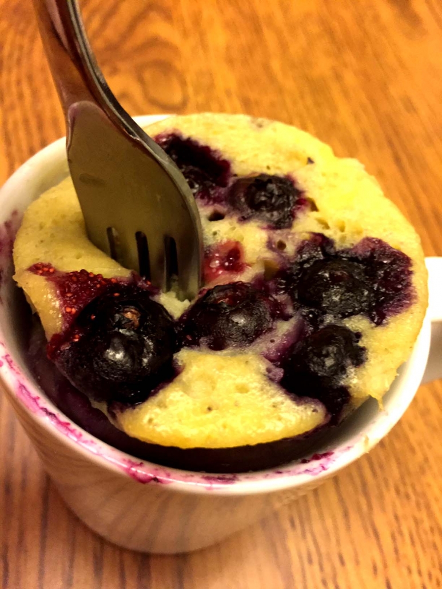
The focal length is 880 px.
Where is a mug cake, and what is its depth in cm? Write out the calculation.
Location: (249, 313)
Endpoints: (34, 369), (417, 239)
Size in the image = sqrt((417 - 34)^2 + (369 - 239)^2) = 404 px
Actual size: about 7.4 cm
Distance from the camera = focal length * actual size / size in the image = 880 * 7.4 / 404 = 16.1 cm
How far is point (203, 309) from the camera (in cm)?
16.1
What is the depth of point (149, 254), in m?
0.170
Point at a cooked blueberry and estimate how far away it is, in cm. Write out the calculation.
Location: (120, 347)
Endpoints: (79, 389), (160, 305)
Size in the image = sqrt((160 - 79)^2 + (389 - 305)^2) = 117 px
Actual size: about 2.0 cm
Distance from the camera = focal length * actual size / size in the image = 880 * 2.0 / 117 = 15.0 cm
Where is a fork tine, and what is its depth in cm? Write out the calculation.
Location: (157, 260)
Endpoints: (155, 233), (161, 289)
Size in the image = sqrt((161 - 155)^2 + (289 - 233)^2) = 56 px
Actual size: about 1.1 cm
Distance from the camera = focal length * actual size / size in the image = 880 * 1.1 / 56 = 17.3 cm
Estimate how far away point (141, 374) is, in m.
0.151
